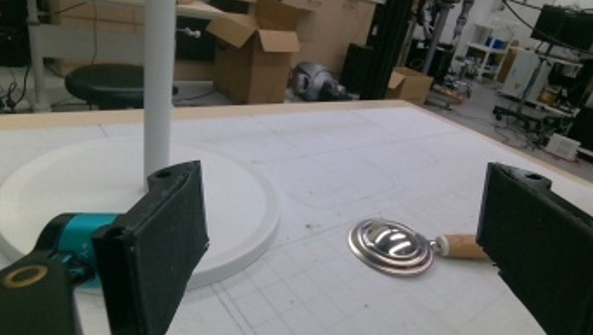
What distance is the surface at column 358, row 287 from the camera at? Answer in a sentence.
Seen from the camera, the surface at column 358, row 287 lies at a depth of 10.7 inches.

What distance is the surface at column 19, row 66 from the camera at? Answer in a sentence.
Seen from the camera, the surface at column 19, row 66 lies at a depth of 93.3 inches.

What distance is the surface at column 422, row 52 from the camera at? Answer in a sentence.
Seen from the camera, the surface at column 422, row 52 lies at a depth of 141.5 inches.

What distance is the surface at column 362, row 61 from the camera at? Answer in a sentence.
Seen from the camera, the surface at column 362, row 61 lies at a depth of 127.3 inches.

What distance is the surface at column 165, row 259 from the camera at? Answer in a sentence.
Seen from the camera, the surface at column 165, row 259 lies at a depth of 3.0 inches.

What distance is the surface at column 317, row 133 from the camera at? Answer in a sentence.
Seen from the camera, the surface at column 317, row 133 lies at a depth of 21.1 inches.

